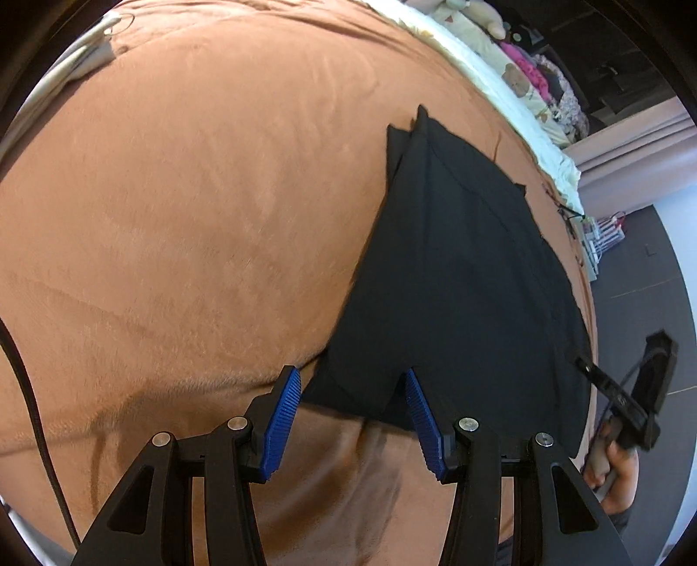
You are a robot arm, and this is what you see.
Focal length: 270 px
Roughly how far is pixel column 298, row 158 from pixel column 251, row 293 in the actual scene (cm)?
about 9.4 cm
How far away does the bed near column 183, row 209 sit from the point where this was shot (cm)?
about 10.6 cm
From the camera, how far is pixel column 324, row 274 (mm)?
about 139 mm
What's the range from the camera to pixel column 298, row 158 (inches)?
about 5.9 in
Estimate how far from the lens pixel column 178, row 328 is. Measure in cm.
about 9.4 cm
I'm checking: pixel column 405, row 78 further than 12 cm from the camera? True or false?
true
